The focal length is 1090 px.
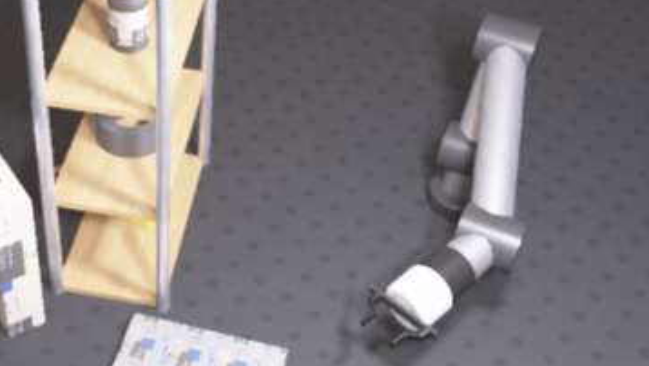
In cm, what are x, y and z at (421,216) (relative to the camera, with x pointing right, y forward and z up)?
(16.2, 188.7, -5.7)

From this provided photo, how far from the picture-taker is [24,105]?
1982 millimetres

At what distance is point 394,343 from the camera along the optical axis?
150.7 centimetres

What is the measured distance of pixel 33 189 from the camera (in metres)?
1.833

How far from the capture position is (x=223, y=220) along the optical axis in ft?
6.007

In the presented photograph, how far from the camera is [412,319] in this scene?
5.040ft

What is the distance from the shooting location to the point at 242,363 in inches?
63.17

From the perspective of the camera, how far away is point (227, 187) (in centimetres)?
188.7

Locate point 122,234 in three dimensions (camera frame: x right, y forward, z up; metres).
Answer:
(-0.330, 1.768, -0.085)

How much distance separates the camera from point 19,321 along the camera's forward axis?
159.8cm

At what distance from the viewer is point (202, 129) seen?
6.107ft

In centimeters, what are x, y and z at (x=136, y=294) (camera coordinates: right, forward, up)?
(-29.1, 168.3, -17.4)
